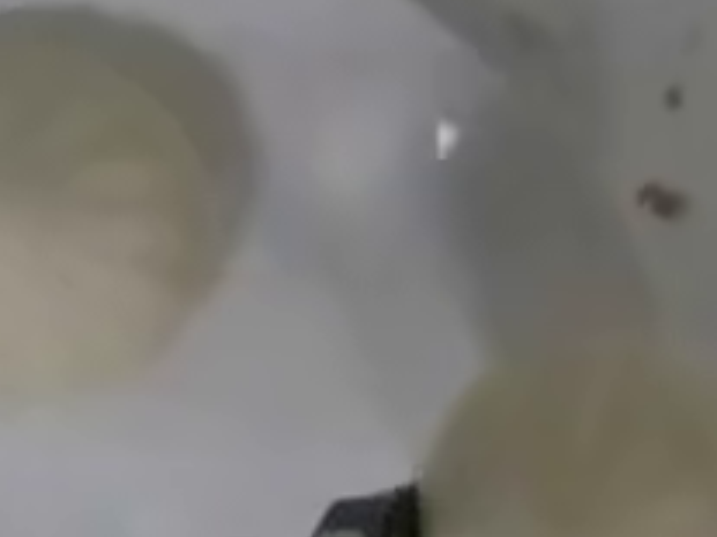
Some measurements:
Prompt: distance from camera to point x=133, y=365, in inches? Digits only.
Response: 11.8

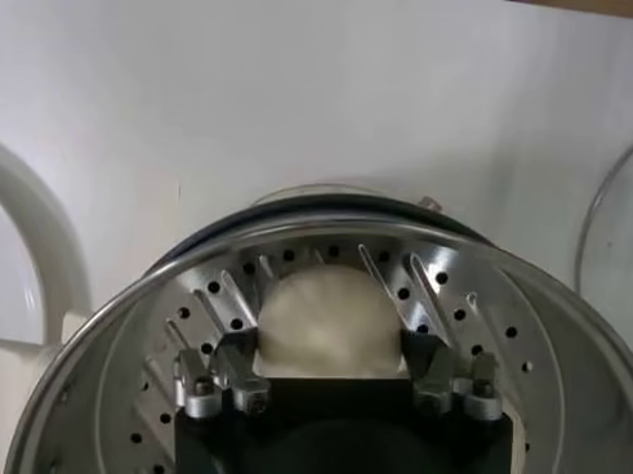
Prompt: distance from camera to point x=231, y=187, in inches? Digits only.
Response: 14.5

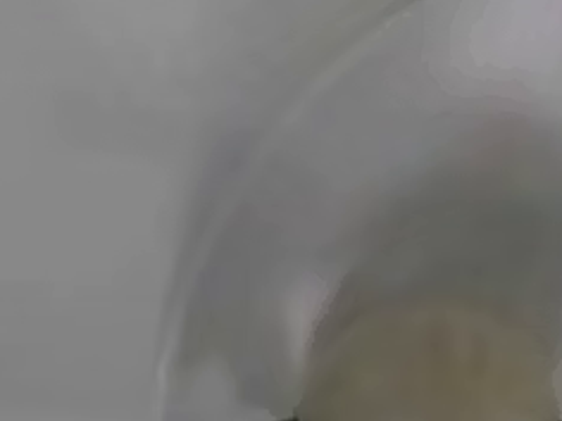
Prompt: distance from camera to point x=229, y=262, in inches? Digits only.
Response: 9.2

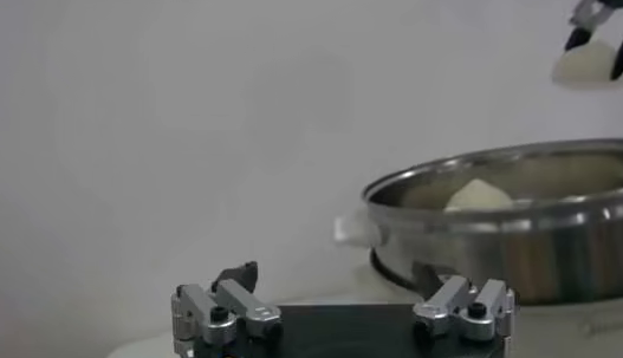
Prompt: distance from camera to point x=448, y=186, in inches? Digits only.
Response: 19.7

